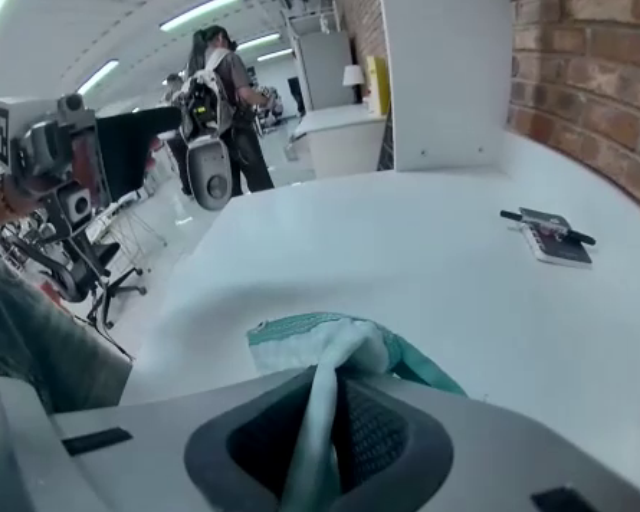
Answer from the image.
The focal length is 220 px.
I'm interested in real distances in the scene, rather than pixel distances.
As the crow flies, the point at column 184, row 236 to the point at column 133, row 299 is 1.006m.
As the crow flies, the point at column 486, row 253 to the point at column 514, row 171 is 0.264m.
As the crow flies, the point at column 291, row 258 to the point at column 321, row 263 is 0.044m.
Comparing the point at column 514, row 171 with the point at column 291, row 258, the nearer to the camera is the point at column 291, row 258.
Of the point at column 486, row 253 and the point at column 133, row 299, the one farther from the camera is the point at column 133, row 299.
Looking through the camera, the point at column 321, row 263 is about 0.251m away.
